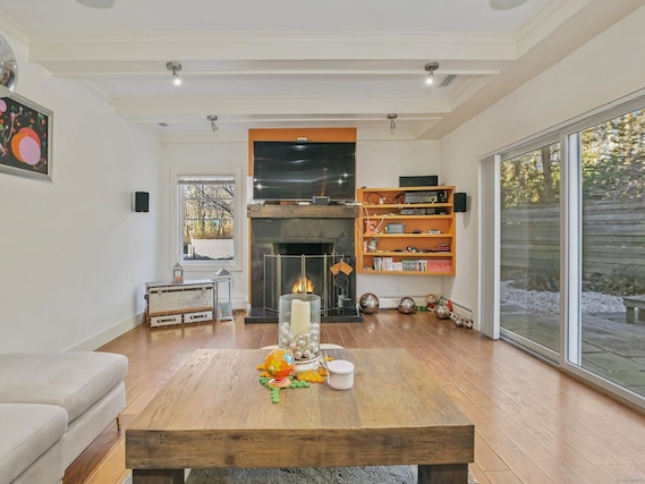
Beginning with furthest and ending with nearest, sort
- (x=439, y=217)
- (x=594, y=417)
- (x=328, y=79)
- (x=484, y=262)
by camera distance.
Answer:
(x=439, y=217)
(x=484, y=262)
(x=328, y=79)
(x=594, y=417)

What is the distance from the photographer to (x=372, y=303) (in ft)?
16.2

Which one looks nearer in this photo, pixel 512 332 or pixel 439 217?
pixel 512 332

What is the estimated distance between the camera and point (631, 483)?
1601 mm

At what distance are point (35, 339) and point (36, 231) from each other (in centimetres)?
86

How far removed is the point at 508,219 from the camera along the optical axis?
380cm

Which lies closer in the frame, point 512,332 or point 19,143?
point 19,143

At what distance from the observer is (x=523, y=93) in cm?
329

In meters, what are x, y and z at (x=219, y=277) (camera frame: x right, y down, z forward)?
(-1.46, 0.50, 4.69)

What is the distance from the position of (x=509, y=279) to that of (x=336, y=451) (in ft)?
10.9

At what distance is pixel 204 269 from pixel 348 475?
4.12 meters

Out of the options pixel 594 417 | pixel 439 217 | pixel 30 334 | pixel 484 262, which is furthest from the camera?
pixel 439 217

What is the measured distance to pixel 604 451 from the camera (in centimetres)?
183

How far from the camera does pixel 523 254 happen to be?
356 cm

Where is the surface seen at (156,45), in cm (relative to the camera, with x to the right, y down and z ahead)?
(-132, -156, 263)

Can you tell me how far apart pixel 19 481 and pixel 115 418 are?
87 centimetres

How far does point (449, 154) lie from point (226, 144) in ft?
11.0

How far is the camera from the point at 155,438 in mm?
1142

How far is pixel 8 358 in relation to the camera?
185 centimetres

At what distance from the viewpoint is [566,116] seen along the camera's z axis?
275 cm

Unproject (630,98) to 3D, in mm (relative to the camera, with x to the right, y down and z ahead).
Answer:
(2007, -938, 2249)

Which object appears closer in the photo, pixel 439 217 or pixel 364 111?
pixel 364 111

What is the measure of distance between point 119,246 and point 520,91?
4633 mm
